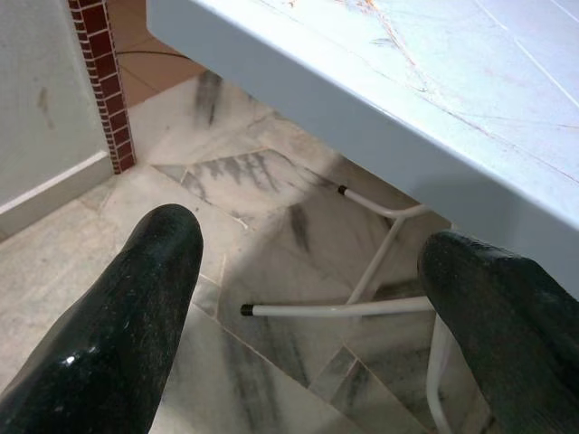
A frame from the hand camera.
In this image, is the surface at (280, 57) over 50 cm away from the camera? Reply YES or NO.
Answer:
NO.
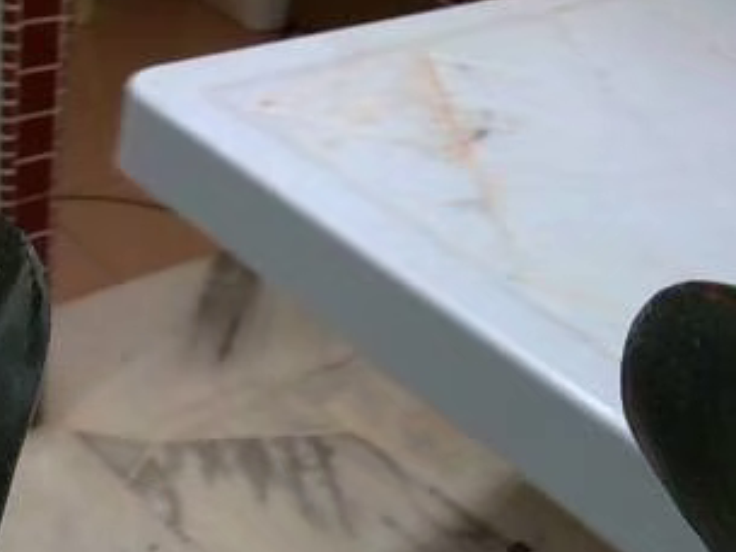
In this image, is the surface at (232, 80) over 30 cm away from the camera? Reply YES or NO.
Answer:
YES.
